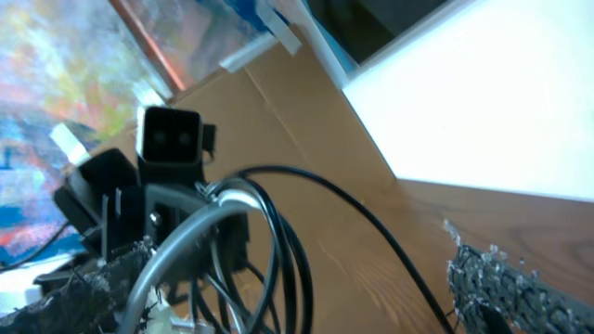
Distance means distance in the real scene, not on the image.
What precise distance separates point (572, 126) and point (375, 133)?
1.817 feet

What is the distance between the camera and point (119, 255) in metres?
0.198

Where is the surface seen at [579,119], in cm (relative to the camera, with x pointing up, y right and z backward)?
(6.3, 39.0, -40.8)

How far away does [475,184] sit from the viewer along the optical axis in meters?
0.671

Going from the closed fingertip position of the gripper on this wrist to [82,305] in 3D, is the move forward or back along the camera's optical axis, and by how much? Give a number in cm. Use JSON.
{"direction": "back", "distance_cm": 2.8}

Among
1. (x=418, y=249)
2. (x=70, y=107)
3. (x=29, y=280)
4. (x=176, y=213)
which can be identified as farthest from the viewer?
(x=70, y=107)

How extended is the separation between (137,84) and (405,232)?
825mm

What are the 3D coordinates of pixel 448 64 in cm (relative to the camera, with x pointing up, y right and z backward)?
(18.5, 28.5, -55.1)

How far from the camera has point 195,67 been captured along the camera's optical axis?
897 millimetres

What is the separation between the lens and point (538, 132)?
0.469 meters

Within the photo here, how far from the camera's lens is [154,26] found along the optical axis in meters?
0.875

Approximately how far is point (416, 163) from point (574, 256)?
464 mm

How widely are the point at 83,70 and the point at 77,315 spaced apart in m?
0.996

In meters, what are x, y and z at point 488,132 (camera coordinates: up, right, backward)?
(0.061, 0.363, -0.558)

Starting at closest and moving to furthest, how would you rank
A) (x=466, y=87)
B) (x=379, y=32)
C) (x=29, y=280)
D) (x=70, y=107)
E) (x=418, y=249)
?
(x=29, y=280)
(x=466, y=87)
(x=418, y=249)
(x=379, y=32)
(x=70, y=107)

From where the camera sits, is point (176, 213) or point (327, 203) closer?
point (176, 213)

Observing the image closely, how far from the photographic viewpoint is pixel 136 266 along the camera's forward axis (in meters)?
0.087

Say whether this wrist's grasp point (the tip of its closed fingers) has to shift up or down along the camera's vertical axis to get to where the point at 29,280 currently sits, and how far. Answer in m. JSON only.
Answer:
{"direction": "down", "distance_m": 0.067}

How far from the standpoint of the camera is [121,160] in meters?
0.277

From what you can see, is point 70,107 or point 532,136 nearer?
point 532,136

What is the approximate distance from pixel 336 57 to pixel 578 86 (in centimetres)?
66.4

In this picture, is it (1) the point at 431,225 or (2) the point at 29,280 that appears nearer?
(2) the point at 29,280

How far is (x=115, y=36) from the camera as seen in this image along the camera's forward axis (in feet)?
2.808

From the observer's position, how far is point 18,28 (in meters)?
0.813

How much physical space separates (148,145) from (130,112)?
0.761 m

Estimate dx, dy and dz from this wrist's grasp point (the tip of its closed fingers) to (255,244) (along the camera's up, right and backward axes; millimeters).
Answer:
(-211, -119, -839)

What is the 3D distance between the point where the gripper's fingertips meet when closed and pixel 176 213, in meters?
0.112
